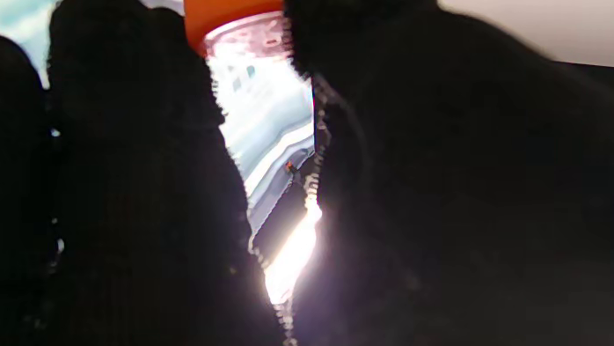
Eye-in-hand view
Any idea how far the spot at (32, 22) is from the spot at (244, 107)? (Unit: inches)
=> 27.2 inches.
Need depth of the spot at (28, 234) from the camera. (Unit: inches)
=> 3.4 inches.
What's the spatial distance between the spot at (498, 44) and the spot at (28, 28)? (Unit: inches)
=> 27.4 inches.
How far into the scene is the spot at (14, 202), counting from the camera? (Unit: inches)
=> 3.3 inches.
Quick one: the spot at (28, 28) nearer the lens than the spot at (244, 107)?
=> Yes.
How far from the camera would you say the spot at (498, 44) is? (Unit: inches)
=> 2.6 inches.
